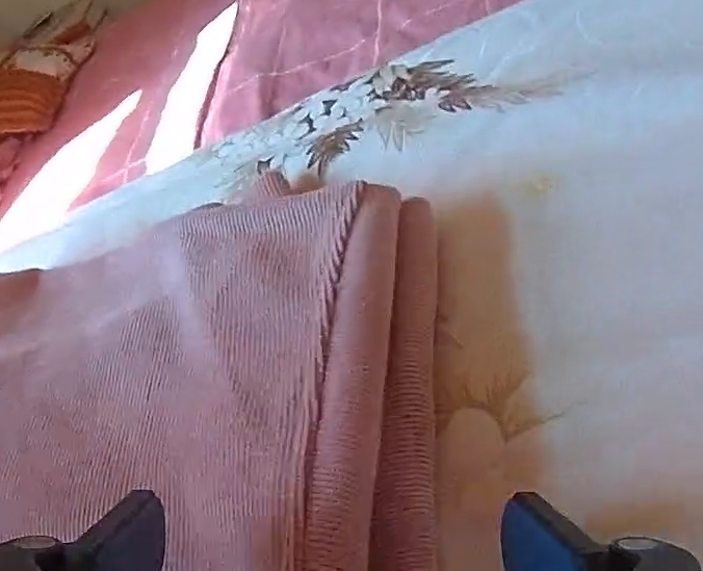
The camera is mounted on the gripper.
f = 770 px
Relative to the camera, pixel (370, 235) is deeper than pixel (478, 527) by 0.056 m.
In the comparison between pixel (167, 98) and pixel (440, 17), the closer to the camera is pixel (440, 17).
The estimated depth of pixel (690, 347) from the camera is 0.175 m.
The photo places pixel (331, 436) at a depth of 0.186 m.
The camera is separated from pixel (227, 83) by 1.059 m.
